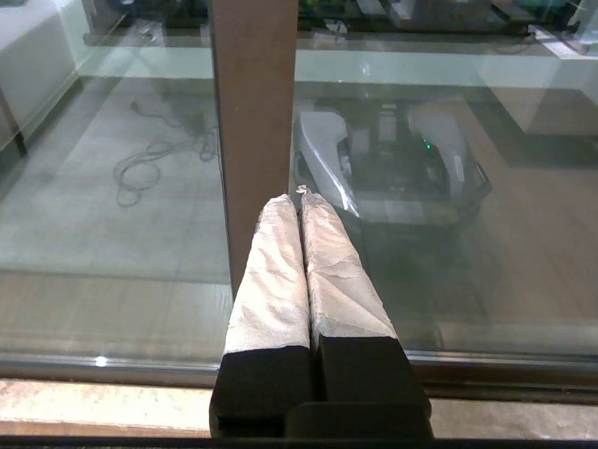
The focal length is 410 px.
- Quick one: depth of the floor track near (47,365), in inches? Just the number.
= 35
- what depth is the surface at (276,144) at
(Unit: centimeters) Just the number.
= 46
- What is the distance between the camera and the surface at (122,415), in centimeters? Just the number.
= 87
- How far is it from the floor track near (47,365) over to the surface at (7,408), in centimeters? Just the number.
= 12
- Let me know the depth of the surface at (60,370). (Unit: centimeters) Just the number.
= 90
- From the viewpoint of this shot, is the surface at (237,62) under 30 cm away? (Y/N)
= N
